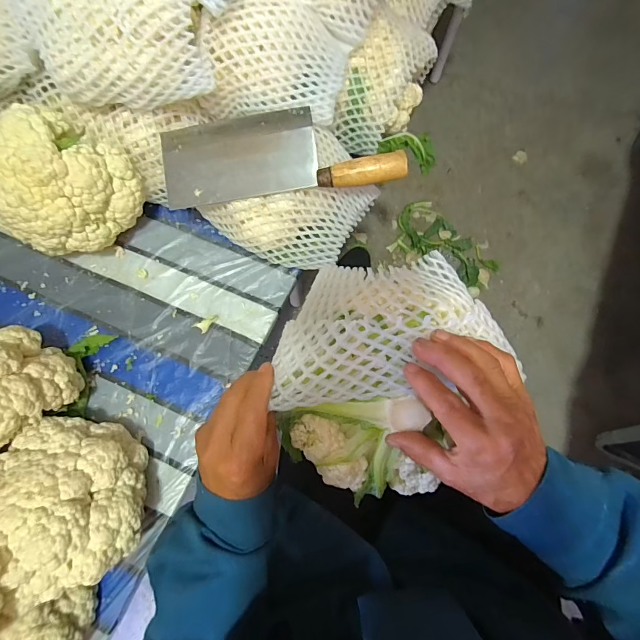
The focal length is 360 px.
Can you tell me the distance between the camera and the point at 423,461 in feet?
0.994

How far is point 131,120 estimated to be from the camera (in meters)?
0.441

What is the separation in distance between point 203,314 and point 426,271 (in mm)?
296

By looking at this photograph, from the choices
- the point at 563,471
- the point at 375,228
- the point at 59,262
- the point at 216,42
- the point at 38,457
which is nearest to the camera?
the point at 563,471

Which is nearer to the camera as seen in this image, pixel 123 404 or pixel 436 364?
pixel 436 364

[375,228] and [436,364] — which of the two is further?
[375,228]

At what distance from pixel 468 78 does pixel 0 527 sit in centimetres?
158.0

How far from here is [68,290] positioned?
0.493 meters

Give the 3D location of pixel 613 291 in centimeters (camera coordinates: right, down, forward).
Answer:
(85.1, -8.3, 105.9)

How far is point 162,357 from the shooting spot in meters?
0.470

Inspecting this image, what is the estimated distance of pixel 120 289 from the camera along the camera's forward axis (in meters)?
0.498

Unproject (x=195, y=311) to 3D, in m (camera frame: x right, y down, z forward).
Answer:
(-0.167, -0.012, 0.489)

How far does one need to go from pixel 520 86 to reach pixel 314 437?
4.797ft

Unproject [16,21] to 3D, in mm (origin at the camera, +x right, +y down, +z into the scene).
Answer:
(-324, -319, 389)

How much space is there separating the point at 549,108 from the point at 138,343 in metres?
1.434

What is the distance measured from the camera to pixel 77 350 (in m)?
0.460

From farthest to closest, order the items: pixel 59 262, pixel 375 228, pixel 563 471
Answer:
1. pixel 375 228
2. pixel 59 262
3. pixel 563 471

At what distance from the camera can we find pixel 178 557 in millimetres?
294

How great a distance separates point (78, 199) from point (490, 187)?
1063 mm

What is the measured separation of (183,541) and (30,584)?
13.5cm

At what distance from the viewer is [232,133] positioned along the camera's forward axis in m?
0.437

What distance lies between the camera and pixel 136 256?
1.680 feet

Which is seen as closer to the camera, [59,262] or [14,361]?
[14,361]
